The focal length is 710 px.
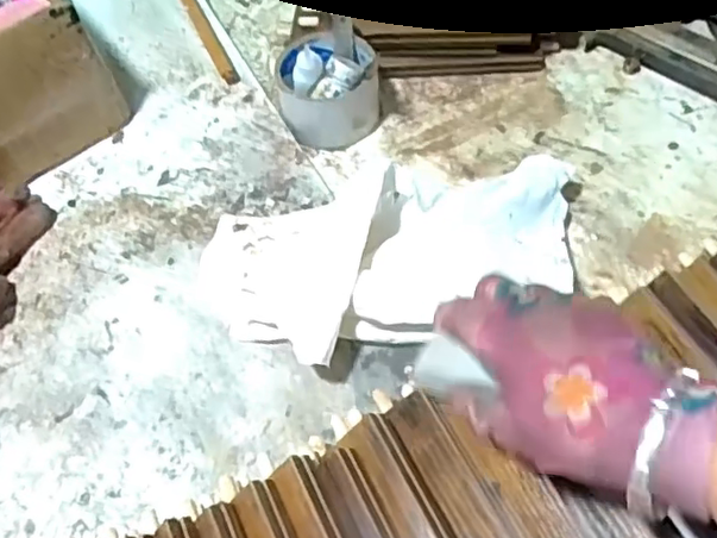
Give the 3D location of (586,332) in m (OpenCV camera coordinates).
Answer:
(0.106, 0.029, 0.328)

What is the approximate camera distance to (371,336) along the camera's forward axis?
0.458 meters

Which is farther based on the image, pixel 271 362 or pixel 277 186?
pixel 277 186

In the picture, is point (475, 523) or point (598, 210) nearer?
point (475, 523)

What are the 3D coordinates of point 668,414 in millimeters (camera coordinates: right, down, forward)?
(125, 59, 287)

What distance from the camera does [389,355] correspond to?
467mm

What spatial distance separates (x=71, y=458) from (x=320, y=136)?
313mm

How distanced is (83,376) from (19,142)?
0.663 ft

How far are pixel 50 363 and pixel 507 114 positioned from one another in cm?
41.1

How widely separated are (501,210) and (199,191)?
0.773 ft

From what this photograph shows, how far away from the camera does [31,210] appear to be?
1.778 ft

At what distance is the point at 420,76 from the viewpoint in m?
0.640

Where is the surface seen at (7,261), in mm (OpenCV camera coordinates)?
(-257, -6, 517)

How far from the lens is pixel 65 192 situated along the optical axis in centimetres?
56.5

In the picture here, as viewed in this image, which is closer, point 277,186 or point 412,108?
point 277,186

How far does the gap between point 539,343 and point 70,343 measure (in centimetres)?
32.7

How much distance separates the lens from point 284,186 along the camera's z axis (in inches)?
21.84

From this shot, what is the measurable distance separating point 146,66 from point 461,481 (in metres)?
0.473

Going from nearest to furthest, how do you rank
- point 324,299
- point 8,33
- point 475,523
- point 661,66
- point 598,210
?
point 475,523, point 324,299, point 8,33, point 598,210, point 661,66

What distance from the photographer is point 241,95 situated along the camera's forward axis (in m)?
0.617

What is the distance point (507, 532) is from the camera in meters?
0.360

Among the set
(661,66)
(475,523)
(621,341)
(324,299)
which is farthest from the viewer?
(661,66)

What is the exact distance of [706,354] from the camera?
412mm
